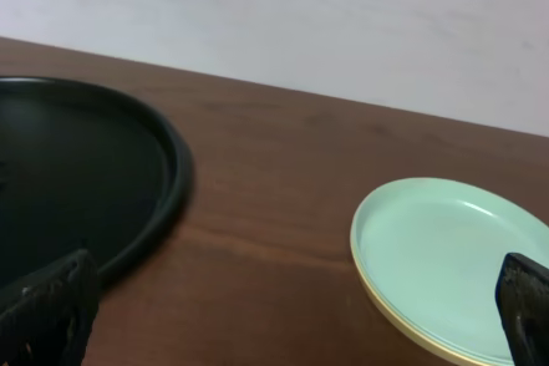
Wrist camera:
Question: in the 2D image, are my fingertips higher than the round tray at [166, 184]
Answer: no

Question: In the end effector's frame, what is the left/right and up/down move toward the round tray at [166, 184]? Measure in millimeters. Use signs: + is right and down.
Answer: (-119, 123)

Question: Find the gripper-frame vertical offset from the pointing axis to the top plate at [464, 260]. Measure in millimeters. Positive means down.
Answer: 168

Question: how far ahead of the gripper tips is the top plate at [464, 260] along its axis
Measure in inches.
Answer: 8

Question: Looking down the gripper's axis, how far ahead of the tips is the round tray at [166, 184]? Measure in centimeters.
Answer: 25

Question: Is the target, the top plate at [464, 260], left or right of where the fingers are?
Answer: right

